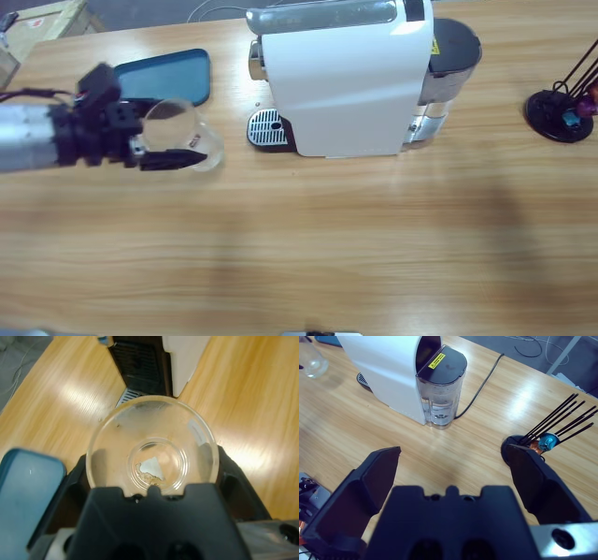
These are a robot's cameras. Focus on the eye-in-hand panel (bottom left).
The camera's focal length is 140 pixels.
farther target (the spot at pixel x=273, y=404, the spot at pixel x=6, y=463)	spot at pixel x=6, y=463
camera depth of the spot at pixel x=273, y=386 (centimetres)	23.5
camera depth of the spot at pixel x=104, y=403 (centimetres)	29.2
more distant of the spot at pixel x=71, y=442 / the spot at pixel x=249, y=510	spot at pixel x=71, y=442
3D distance between the spot at pixel x=249, y=510 and the spot at pixel x=104, y=403 (centimetres)	30.3
viewer distance to the spot at pixel x=264, y=451 (centimetres)	21.3
